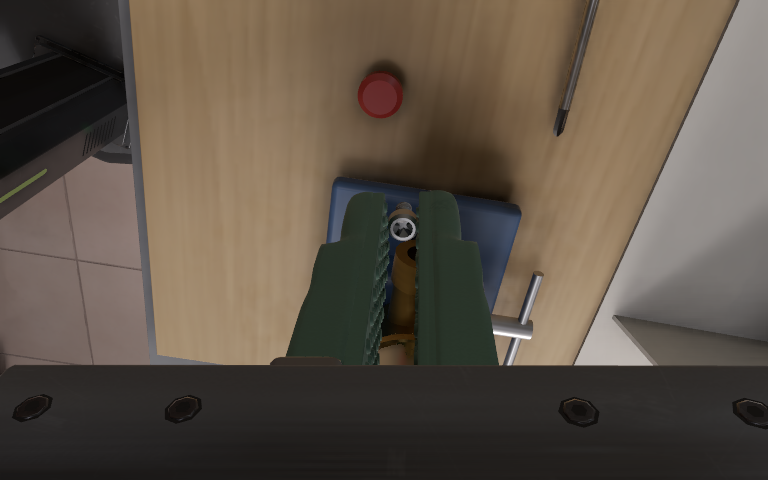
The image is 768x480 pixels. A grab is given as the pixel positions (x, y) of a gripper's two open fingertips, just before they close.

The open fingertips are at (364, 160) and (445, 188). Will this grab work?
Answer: No

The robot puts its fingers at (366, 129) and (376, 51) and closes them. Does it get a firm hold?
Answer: Yes

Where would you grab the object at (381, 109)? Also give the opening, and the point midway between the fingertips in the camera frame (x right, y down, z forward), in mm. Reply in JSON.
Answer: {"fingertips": [[339, 80], [421, 105]], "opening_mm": 45, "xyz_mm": [-2, -79, 298]}

